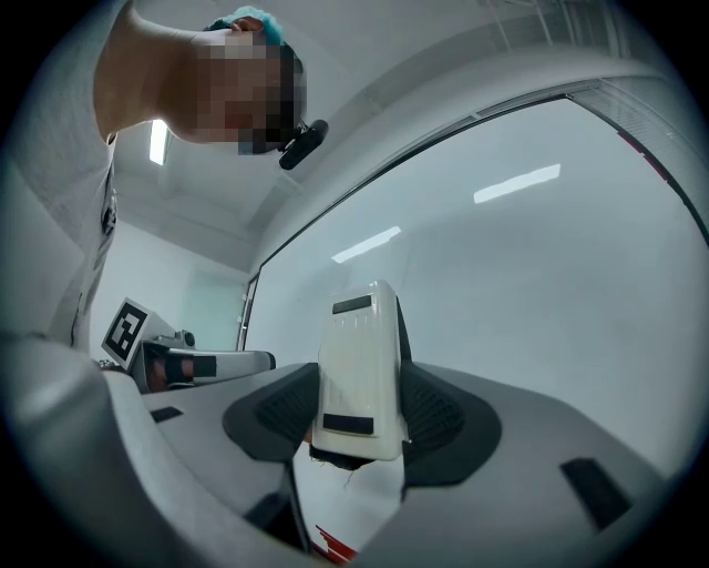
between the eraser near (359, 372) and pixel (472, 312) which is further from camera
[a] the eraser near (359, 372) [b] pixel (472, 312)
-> b
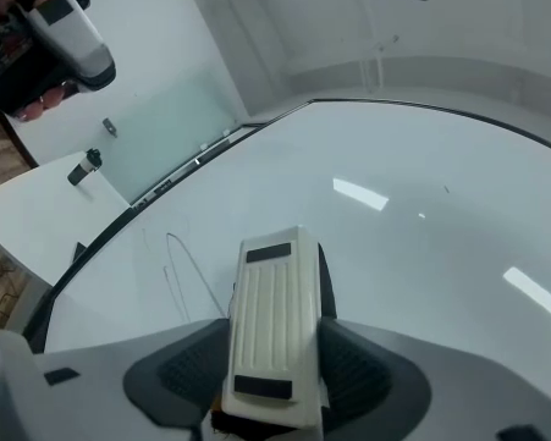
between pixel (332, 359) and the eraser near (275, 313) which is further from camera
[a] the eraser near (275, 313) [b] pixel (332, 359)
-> a
